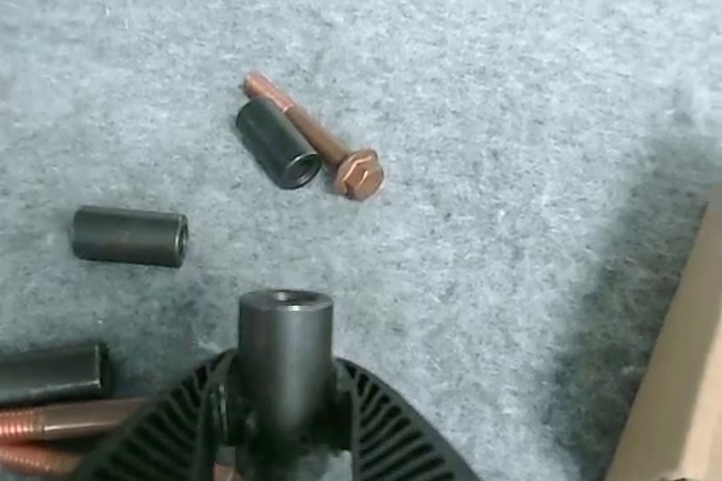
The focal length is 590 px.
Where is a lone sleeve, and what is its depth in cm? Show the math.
Pixel: (131, 235)
Endpoints: (126, 263), (131, 210)
Apparent span = √((131 − 126)² + (263 − 210)²) = 53 px
Real span ≈ 1.7 cm
Depth = focal length × real span ÷ apparent span = 590 × 1.7 ÷ 53 = 18.9 cm
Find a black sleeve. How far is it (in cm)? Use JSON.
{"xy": [285, 328], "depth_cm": 11.5}
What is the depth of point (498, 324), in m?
0.193
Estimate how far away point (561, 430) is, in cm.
17.5
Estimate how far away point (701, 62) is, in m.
0.285
